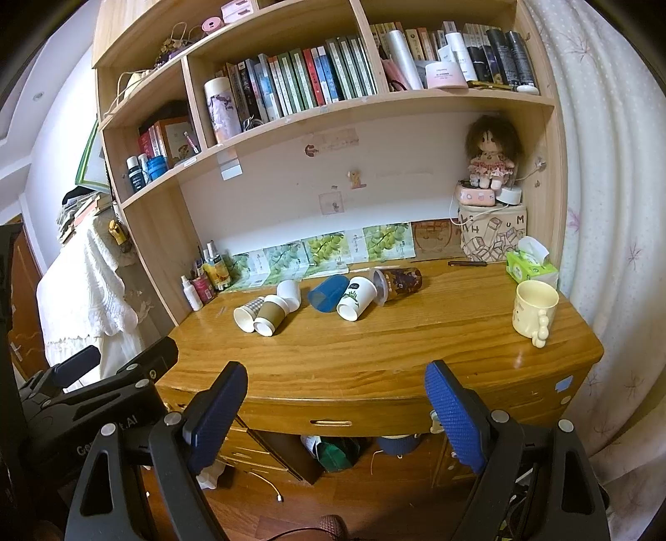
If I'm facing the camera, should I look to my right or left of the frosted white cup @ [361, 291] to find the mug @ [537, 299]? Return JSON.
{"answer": "left"}
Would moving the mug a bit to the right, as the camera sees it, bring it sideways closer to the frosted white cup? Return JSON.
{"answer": "no"}
